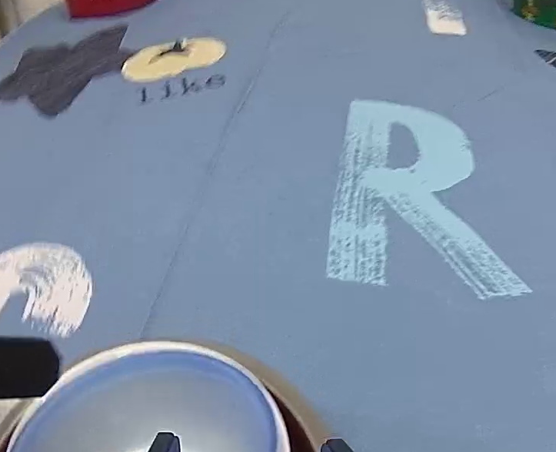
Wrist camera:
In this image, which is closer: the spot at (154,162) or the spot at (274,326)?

The spot at (274,326) is nearer the lens.

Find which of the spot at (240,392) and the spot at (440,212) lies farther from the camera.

It's the spot at (440,212).

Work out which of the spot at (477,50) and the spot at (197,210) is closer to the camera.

The spot at (197,210), by the look of it.

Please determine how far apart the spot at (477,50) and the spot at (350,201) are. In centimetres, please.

28.4 cm

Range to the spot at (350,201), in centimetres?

The spot at (350,201) sits about 35.8 cm away.

